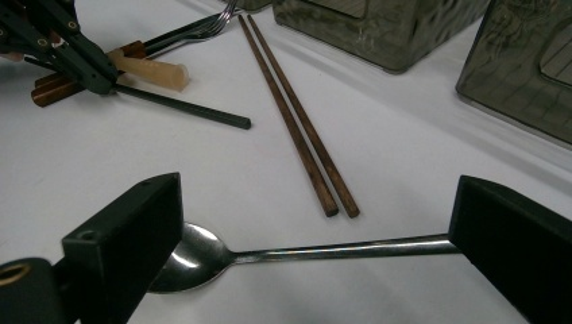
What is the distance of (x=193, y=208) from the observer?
0.163m

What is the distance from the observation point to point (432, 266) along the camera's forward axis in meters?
0.127

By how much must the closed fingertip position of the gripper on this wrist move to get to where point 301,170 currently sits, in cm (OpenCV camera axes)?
(0.0, -0.1, 5.7)

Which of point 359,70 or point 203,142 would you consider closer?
point 203,142

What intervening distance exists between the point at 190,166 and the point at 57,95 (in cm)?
16.1

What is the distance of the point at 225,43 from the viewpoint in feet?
0.916

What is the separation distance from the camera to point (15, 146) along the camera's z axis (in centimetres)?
22.0

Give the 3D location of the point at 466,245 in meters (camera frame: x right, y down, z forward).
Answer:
(0.053, 0.024, 0.085)

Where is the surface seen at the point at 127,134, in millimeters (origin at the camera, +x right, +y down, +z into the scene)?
(-115, -20, 212)

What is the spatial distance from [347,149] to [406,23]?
93 mm

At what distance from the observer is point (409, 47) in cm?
20.2

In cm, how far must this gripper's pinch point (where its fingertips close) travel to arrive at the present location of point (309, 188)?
5.0

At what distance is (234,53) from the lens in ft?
0.873

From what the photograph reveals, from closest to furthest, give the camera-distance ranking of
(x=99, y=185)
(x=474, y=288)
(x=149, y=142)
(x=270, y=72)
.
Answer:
(x=474, y=288), (x=99, y=185), (x=149, y=142), (x=270, y=72)

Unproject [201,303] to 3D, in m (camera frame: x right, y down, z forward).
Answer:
(-0.037, 0.063, 0.130)

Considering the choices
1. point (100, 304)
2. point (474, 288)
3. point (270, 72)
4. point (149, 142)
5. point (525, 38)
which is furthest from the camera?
point (270, 72)

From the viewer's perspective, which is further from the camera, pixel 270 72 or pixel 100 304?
pixel 270 72

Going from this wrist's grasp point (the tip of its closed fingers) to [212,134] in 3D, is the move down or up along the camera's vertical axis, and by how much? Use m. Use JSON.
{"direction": "up", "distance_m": 0.025}

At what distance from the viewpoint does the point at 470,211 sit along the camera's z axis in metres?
0.083

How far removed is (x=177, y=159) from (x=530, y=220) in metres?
0.176

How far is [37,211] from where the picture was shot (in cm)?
17.7

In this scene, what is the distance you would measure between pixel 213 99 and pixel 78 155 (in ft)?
0.335

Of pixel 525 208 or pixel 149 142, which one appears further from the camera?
pixel 149 142

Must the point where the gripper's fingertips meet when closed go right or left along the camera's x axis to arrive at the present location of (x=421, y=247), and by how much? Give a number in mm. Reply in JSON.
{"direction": "right", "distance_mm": 53}

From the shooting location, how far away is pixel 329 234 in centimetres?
14.2

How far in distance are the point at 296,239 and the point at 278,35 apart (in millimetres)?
206

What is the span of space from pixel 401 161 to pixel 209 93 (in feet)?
0.495
